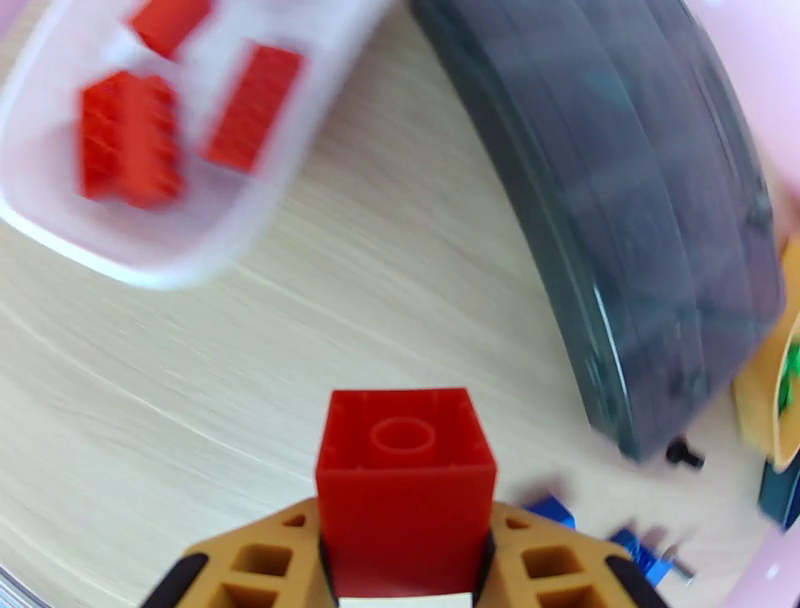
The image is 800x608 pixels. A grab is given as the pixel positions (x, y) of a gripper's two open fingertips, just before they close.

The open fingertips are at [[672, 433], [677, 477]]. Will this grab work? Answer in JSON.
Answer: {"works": true}

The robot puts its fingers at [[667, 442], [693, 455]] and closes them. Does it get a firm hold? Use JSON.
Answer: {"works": true}

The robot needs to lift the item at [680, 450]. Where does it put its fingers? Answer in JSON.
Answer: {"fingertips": [[658, 479], [697, 424]]}

